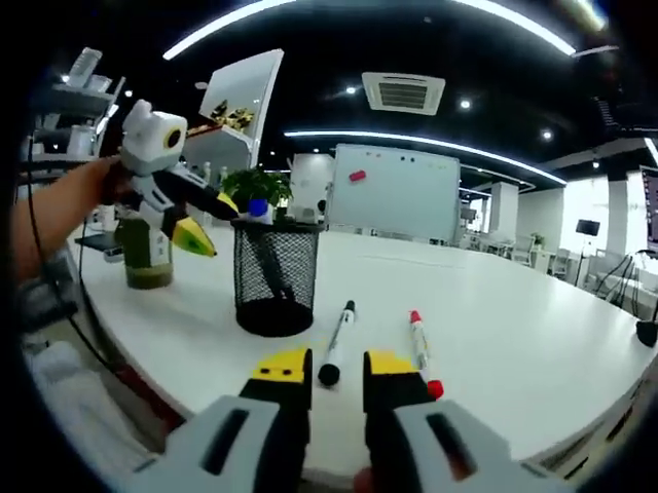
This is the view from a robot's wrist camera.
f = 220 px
**Question:** In this picture, how far from the camera is the table seen at (x=514, y=339)?
a: 6.3cm
b: 3.8cm
c: 17.2cm
d: 10.4cm
**Answer:** c

**Question:** The whiteboard seen at (x=394, y=192) is how far from the camera?
a: 78.4cm
b: 140.3cm
**Answer:** b

**Question:** dist the whiteboard seen at (x=394, y=192) to the table seen at (x=514, y=339)?
a: 132.8cm
b: 235.4cm
**Answer:** a

